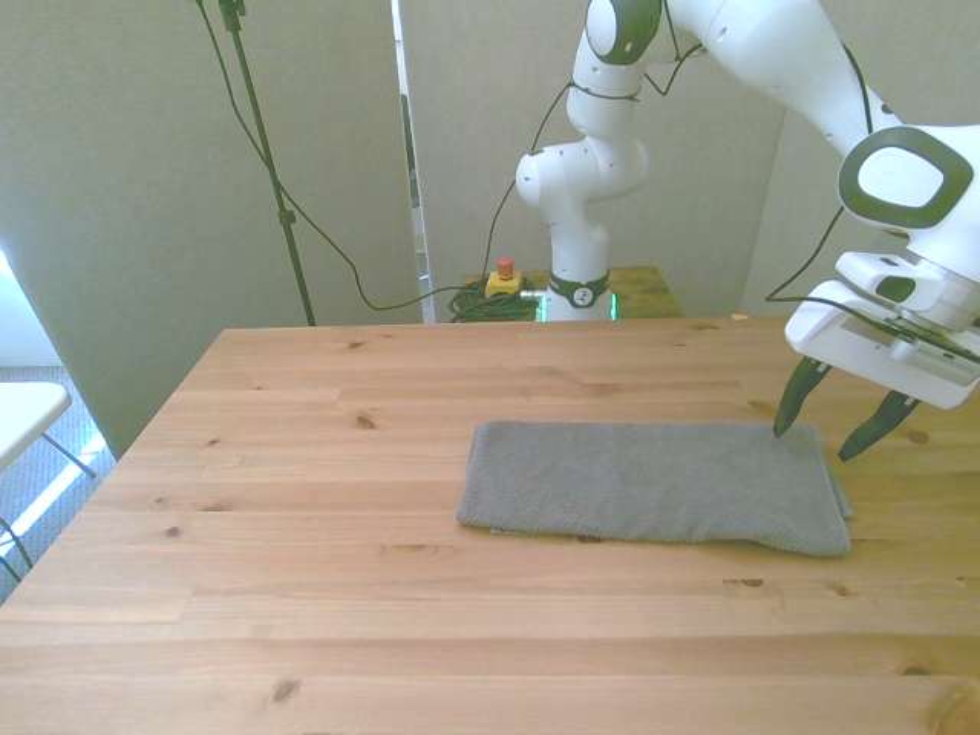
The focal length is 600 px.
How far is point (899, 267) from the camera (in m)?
0.56
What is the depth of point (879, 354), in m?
0.59
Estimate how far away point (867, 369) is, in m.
0.60
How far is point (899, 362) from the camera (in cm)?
59.6
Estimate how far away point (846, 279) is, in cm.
58.2
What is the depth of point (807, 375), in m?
0.62
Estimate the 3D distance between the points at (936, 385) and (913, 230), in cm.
16.2
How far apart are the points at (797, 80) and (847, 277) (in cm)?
24.8
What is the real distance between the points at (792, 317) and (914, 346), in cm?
11.7
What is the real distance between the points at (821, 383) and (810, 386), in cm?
1.1
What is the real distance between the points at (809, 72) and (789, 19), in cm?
6.8
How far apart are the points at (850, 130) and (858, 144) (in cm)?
12.1
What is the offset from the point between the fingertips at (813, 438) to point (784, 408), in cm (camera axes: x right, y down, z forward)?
-3.9, -3.5, -1.4
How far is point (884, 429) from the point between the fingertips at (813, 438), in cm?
6.8
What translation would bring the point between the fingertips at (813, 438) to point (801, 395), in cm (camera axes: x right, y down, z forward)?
-3.3, -4.9, -3.7
